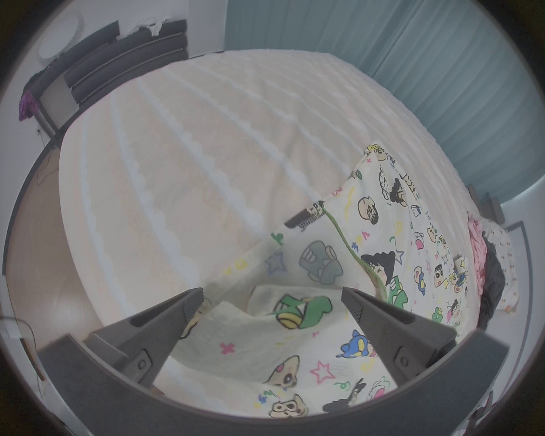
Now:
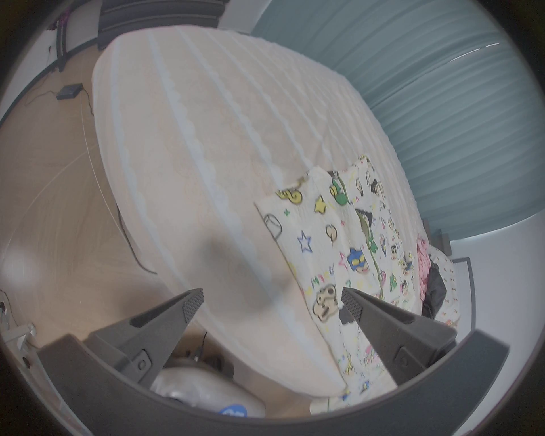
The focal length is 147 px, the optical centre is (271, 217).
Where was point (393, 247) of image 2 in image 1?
[438, 268]
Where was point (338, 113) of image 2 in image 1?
[320, 99]
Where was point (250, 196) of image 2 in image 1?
hidden
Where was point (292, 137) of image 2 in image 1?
[222, 184]
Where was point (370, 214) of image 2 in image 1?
[392, 251]
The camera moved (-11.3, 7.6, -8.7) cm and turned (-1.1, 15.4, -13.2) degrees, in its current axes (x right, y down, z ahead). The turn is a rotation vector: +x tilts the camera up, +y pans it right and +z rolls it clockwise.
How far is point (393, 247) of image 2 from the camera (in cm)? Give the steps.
Same point in image 1: (438, 268)
Lens distortion: too large to triangulate
Estimated depth ≈ 34.8 cm
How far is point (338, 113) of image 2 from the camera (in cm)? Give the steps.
Same point in image 1: (320, 99)
Lens distortion: too large to triangulate
Estimated depth ≈ 37.6 cm
